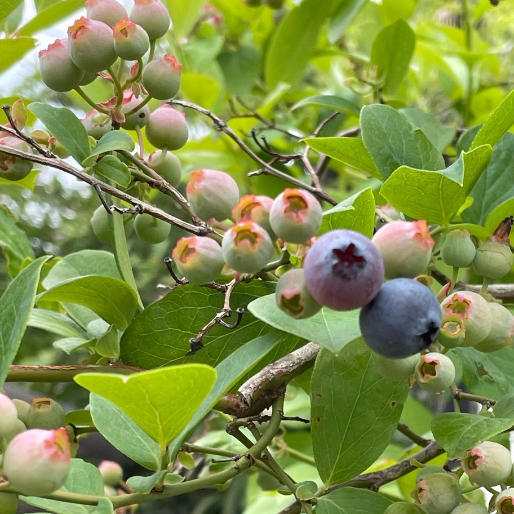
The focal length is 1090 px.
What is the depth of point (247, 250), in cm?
17.5
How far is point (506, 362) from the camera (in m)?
0.234
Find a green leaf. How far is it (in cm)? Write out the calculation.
Position in the image: (187, 320)
Opposite edges: (121, 338), (296, 338)
Size in pixels = 296 − 121 = 175 px
Actual size ≈ 3.3 cm
Distance from the camera = focal length × actual size ÷ size in pixels = 1090 × 3.3 ÷ 175 = 20.6 cm
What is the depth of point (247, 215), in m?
0.181
